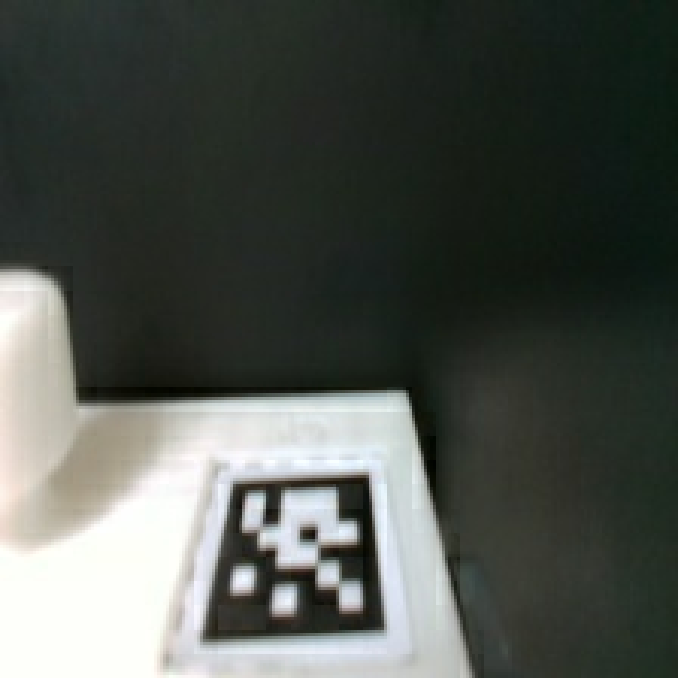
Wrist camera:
Measure the straight-line distance from the point at <458, 361> to the point at <174, 292>. [cm] Use a full sentence.
Answer: The distance from the point at <458, 361> to the point at <174, 292> is 5.1 centimetres.
does the camera sit more than 4.1 centimetres from the point at <458, 361>
Return a boolean.
Answer: True
Please give distance of the point at <74, 367> from the point at <482, 43>. [cm] Use a full sentence.
Answer: The distance from the point at <74, 367> to the point at <482, 43> is 7.7 centimetres.
How long would a straight line from the point at <588, 364> to the point at <482, 52> be (cm)? Use a full sentence.
Answer: The real-world distance between the point at <588, 364> and the point at <482, 52> is approximately 3.8 centimetres.
Guess how far the point at <482, 52> is from the lens. [cm] Use a full sentence.
Answer: The point at <482, 52> lies at roughly 7.8 centimetres from the camera.
I want to know how far the point at <588, 364> is from the camera. [cm] Use a full sentence.
Answer: The camera sees the point at <588, 364> at a depth of 8.8 centimetres.
